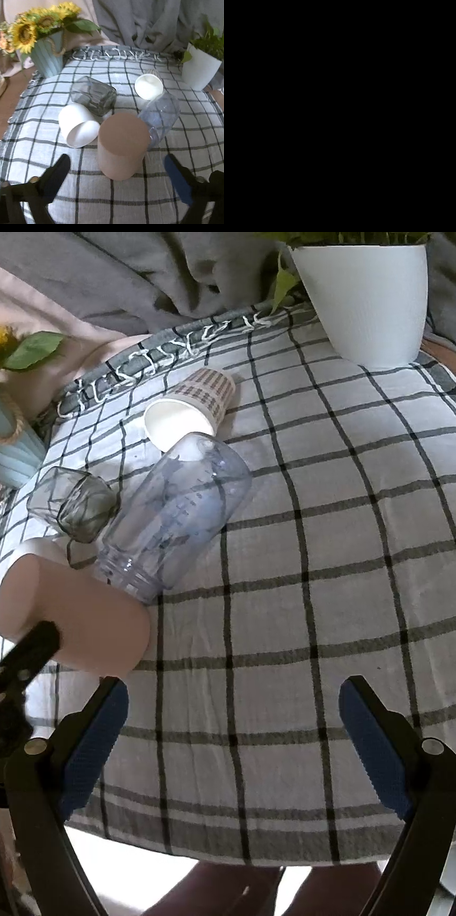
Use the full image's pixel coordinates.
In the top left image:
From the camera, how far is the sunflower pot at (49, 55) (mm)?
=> 319 mm
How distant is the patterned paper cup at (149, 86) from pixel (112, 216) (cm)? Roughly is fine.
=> 29 cm
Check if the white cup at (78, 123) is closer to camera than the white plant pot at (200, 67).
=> yes
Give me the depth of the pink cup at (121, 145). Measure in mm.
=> 117 mm
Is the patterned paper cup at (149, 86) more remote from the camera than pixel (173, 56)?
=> no
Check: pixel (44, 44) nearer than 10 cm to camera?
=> no
